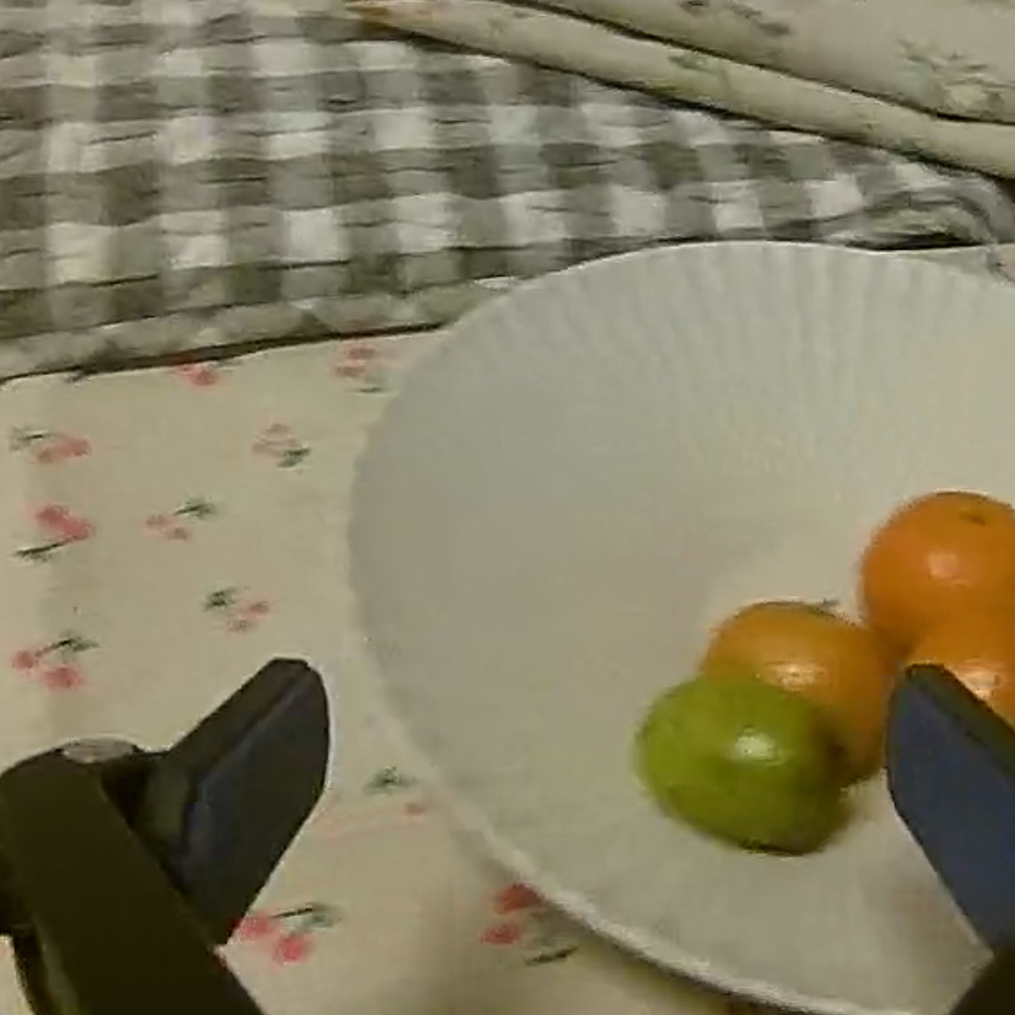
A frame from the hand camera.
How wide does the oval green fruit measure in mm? Looks like 36 mm.
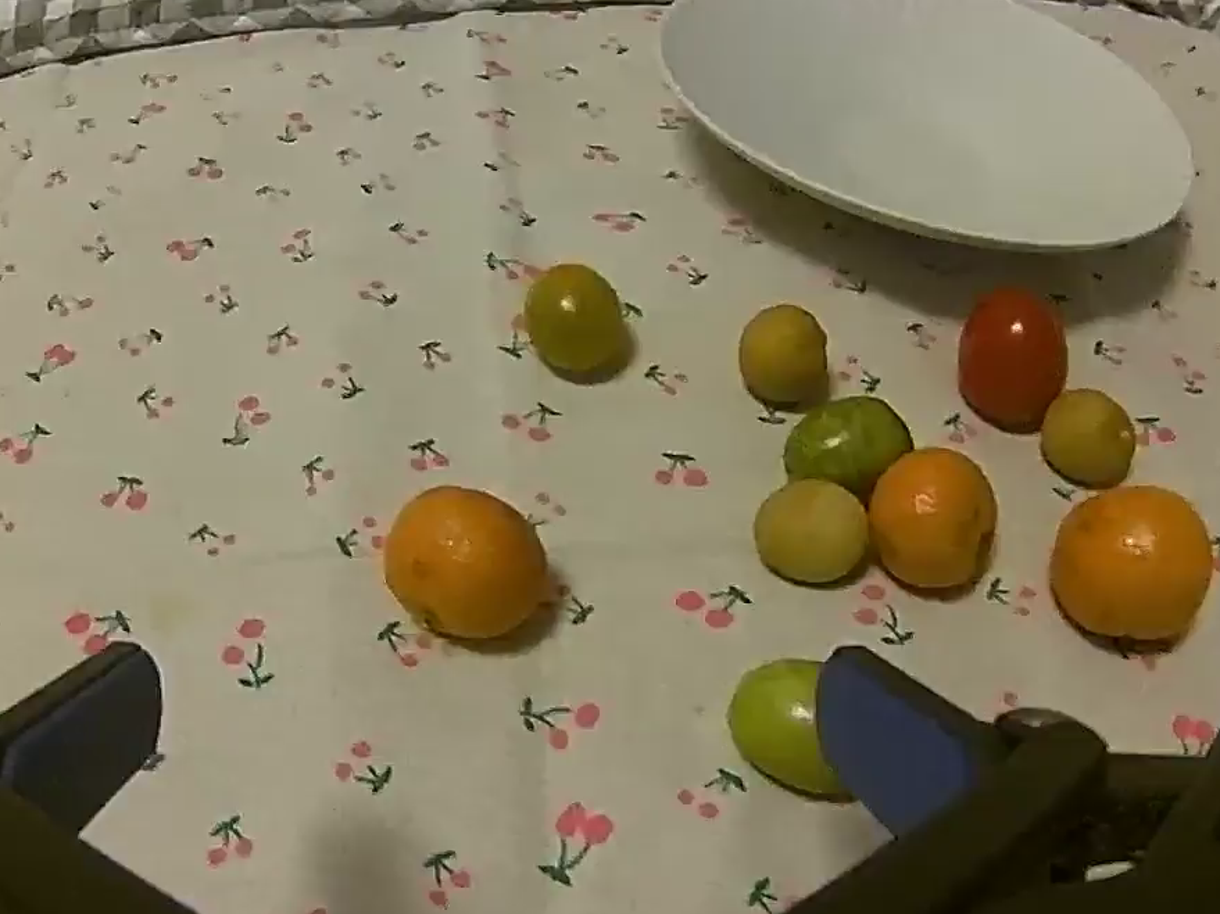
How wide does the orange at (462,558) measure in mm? Looks like 37 mm.
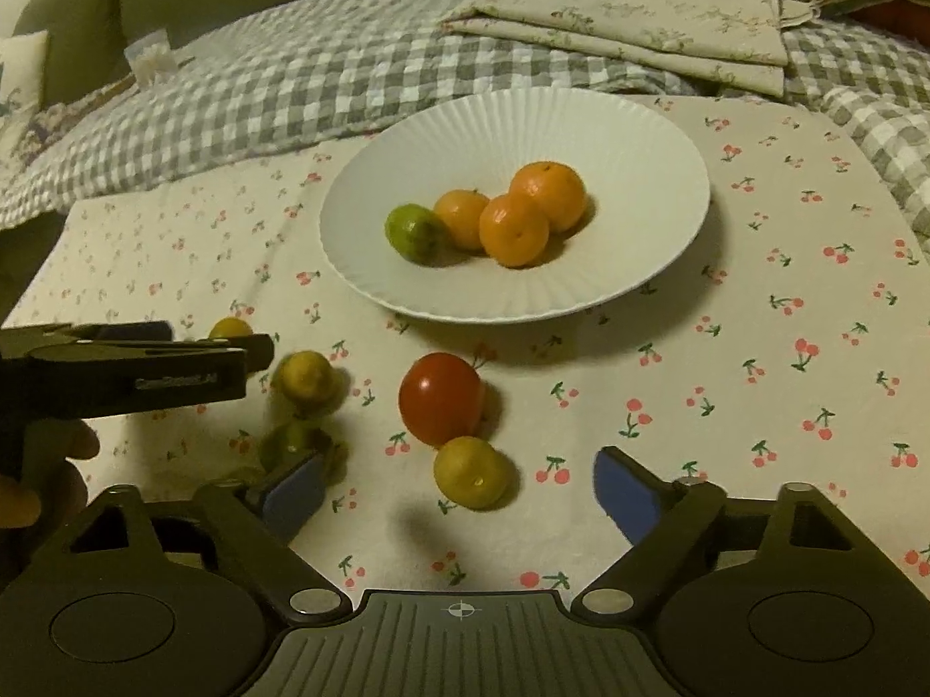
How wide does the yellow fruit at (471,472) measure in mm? Looks like 29 mm.
